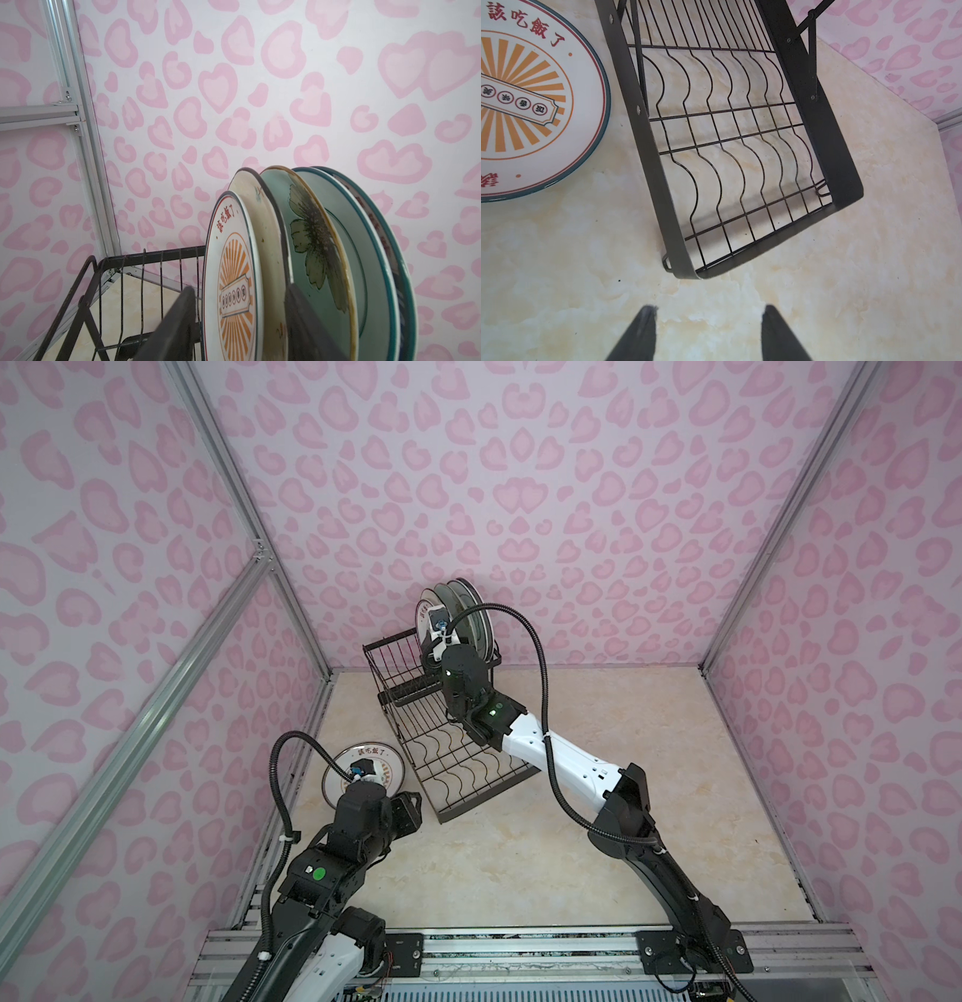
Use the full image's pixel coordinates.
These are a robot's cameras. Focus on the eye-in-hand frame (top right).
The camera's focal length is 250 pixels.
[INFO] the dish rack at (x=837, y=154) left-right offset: 0.192 metres to the right
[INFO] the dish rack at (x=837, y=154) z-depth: 0.369 metres
